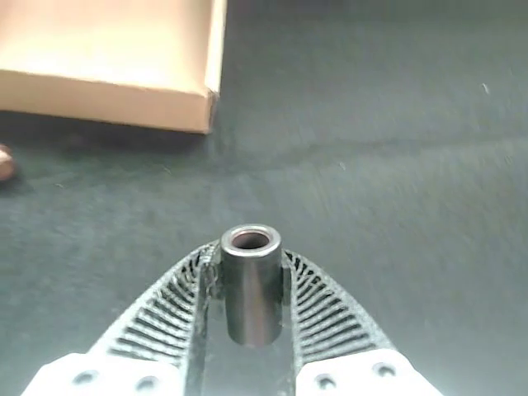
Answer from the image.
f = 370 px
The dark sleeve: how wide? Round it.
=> Around 2 cm across.
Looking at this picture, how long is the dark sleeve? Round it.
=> 4 cm or so.
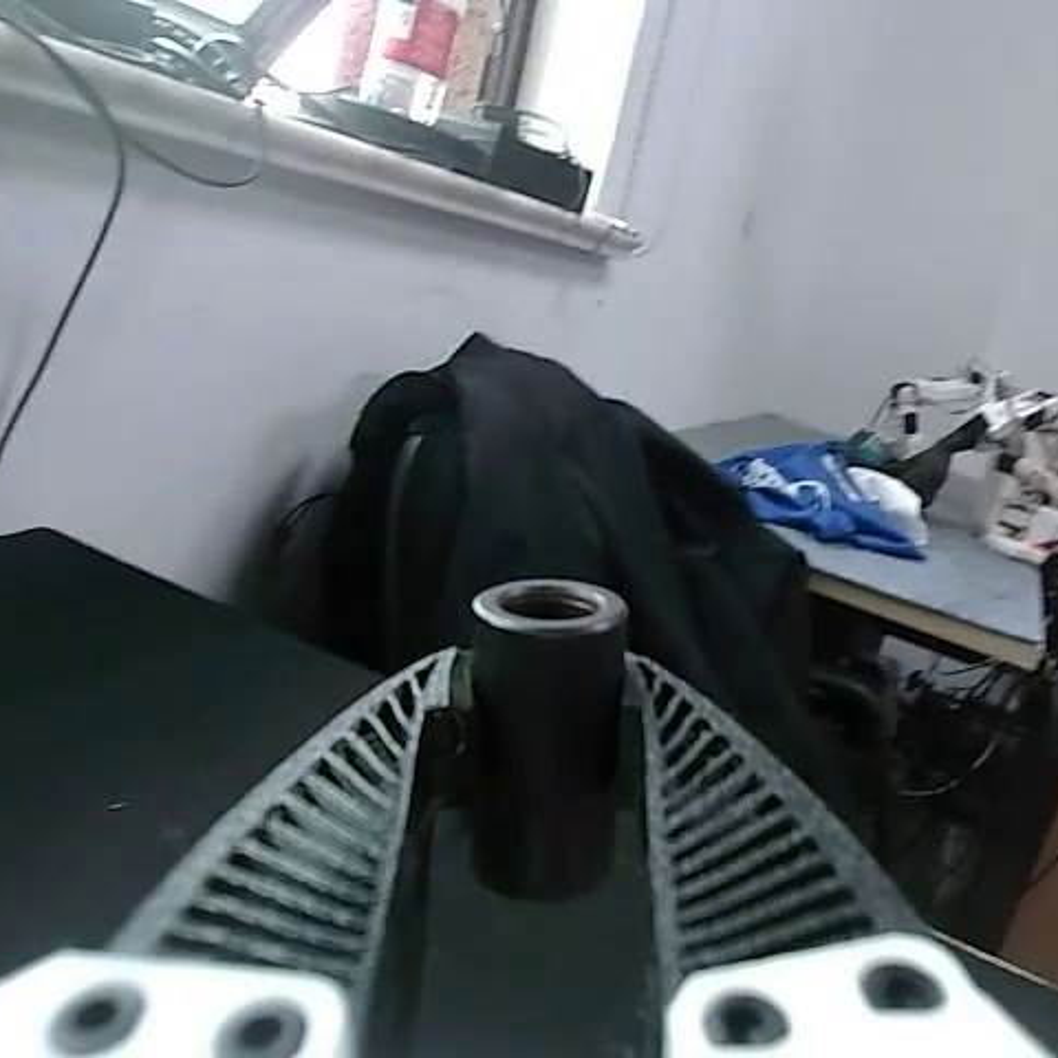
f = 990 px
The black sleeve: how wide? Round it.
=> Around 2 cm across.
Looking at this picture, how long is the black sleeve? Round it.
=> 4 cm or so.
